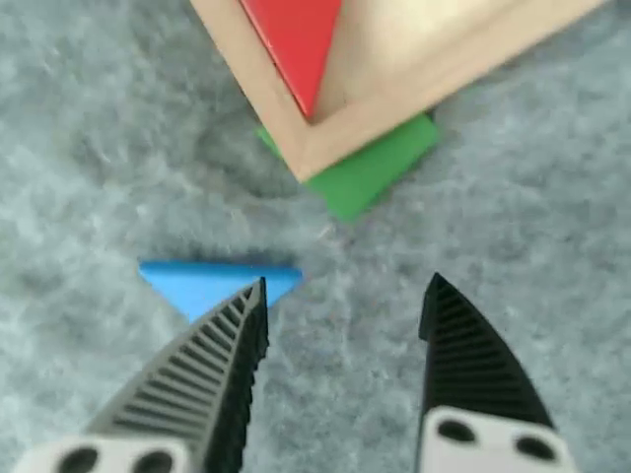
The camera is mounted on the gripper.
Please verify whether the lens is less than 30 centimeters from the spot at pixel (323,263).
Yes
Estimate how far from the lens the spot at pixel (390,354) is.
Approximately 15.3 centimeters.
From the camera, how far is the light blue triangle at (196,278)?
Maybe 13.4 centimeters.
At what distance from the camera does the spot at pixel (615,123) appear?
Approximately 12.9 centimeters.
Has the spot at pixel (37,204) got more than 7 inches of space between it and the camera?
No
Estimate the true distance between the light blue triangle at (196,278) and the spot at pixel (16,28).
8.4 centimeters or so.
